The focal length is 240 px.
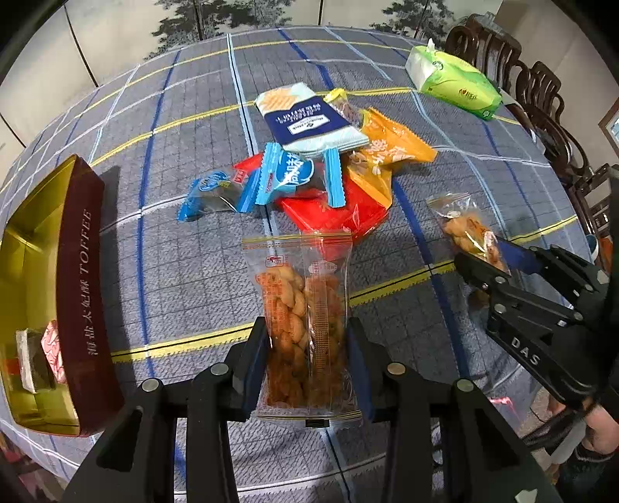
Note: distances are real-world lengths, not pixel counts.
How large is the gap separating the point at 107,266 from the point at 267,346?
15.5 cm

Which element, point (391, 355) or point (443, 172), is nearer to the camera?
point (391, 355)

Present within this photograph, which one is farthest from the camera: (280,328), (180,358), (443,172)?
(443,172)

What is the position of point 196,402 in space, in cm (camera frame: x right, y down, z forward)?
(-3.5, 4.3, 5.8)

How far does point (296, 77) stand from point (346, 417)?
0.333 m

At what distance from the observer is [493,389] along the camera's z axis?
128 millimetres

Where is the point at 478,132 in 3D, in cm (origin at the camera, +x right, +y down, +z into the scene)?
(23.0, -17.6, 22.4)

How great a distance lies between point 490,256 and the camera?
145mm

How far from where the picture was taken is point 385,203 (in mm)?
165

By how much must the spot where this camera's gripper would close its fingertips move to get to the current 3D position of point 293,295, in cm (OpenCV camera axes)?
(-0.7, -2.0, -2.1)

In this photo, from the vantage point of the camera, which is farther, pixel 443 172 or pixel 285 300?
pixel 443 172

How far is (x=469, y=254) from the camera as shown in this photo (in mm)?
146

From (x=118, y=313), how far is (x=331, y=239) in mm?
161

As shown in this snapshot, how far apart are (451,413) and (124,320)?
0.644ft

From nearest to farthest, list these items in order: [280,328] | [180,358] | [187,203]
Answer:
[280,328] → [180,358] → [187,203]

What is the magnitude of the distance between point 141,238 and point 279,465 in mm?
189

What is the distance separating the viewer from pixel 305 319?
0.349ft

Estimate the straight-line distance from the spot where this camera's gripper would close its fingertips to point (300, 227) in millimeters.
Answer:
63

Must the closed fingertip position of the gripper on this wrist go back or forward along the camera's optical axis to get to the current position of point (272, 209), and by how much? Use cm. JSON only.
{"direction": "forward", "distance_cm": 3.6}

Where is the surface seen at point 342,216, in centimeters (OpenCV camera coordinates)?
(2.2, -3.1, 15.2)

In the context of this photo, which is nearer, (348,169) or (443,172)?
(348,169)

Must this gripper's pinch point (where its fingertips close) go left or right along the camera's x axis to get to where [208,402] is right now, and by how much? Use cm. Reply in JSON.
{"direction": "left", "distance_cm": 3.1}

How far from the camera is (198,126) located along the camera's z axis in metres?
0.193

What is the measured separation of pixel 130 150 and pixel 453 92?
1.336 feet

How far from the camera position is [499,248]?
14.8 centimetres

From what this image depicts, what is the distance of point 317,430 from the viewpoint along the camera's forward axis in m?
0.120

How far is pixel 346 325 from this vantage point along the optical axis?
0.107 meters
